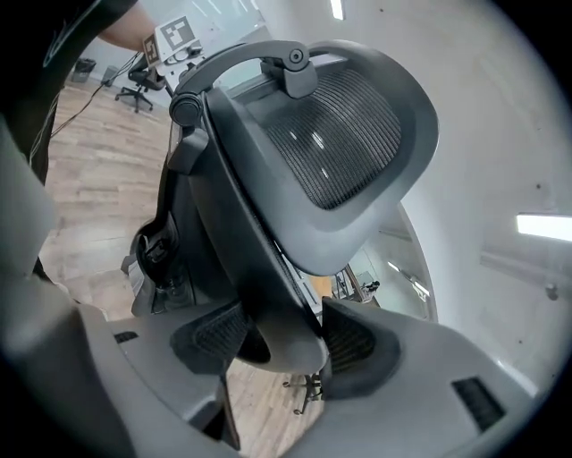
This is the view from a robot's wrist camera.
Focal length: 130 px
<question>From the camera, how far is the spot at pixel [304, 354]?</question>
<answer>roughly 7.8 cm</answer>
<question>Please report the distance between the lens and the spot at pixel [404, 212].</question>
<answer>roughly 167.7 cm</answer>
<question>I'd like the distance from the camera to the spot at pixel [251, 271].</question>
<answer>roughly 8.4 cm</answer>
<question>What is the distance between the camera and the spot at pixel [261, 315]?</question>
<answer>roughly 8.6 cm</answer>
<question>What is the true 3D distance from the spot at pixel [261, 315] to the spot at pixel [251, 271]?</question>
<answer>roughly 3.4 cm</answer>
